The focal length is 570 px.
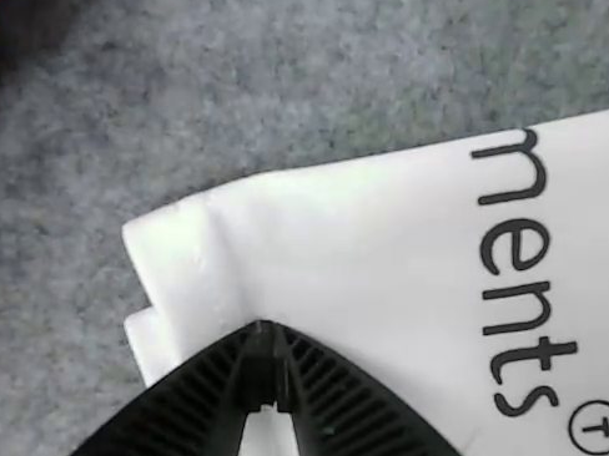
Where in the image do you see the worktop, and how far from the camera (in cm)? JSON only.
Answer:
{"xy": [283, 57], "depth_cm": 11.5}

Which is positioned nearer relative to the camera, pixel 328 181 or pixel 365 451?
pixel 365 451

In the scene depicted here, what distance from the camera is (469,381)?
0.390 feet

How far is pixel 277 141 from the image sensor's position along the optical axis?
0.117 metres

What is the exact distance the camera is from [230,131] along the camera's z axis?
11.6 cm

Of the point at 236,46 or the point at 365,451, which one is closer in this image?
the point at 365,451

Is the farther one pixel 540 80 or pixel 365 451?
pixel 540 80

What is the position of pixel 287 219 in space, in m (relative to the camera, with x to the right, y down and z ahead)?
(-0.003, -0.002, 0.116)

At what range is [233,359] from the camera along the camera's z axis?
10.9 centimetres

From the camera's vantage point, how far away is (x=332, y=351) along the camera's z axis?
0.110 m

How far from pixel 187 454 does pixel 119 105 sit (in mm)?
69

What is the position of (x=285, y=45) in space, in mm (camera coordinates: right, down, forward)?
(-4, -36, 114)

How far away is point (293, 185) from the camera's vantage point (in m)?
0.115

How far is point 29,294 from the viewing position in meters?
0.120

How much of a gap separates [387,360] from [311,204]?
36 mm

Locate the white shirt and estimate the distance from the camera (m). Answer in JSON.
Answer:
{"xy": [408, 294], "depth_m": 0.117}

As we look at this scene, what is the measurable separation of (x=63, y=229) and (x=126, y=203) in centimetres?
1.5

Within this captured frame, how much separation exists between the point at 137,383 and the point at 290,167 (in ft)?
0.188

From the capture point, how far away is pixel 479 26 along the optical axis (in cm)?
11.4
